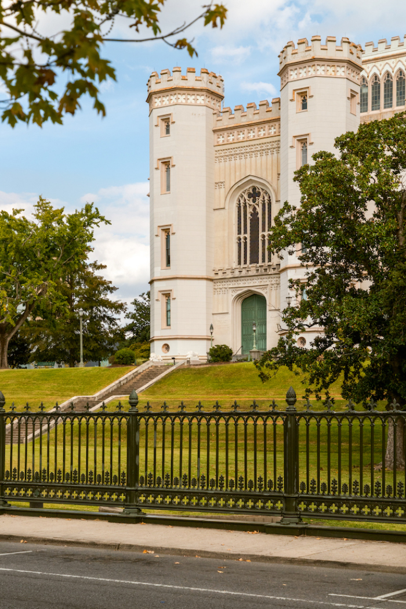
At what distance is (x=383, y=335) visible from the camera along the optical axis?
21.7m

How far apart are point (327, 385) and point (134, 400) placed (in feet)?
38.4

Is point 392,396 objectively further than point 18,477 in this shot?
Yes

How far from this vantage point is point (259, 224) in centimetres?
5044

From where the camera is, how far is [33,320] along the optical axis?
5381 cm

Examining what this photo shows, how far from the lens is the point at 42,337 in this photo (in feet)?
213

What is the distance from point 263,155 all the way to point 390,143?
2759cm

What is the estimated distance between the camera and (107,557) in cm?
927

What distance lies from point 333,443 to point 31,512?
15.1 metres

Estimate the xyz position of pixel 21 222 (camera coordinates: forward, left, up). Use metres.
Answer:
(47.91, 11.46, 5.17)

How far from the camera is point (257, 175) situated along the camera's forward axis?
49.9 m

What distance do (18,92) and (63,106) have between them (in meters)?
0.29

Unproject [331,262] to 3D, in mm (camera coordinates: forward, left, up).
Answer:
(23547, -3991, 1297)

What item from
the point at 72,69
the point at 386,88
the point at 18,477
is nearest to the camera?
the point at 72,69

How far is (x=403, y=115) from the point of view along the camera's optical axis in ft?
79.1

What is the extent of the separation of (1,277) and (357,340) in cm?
3141

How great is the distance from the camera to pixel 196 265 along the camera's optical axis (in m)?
48.9

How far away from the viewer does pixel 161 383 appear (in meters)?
40.0

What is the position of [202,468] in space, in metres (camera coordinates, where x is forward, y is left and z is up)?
(19.42, 0.02, -4.19)

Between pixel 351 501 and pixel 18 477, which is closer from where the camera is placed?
pixel 351 501

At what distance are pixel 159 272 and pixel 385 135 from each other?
92.0 ft

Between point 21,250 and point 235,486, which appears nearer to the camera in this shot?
point 235,486

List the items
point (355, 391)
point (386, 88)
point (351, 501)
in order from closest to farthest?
1. point (351, 501)
2. point (355, 391)
3. point (386, 88)
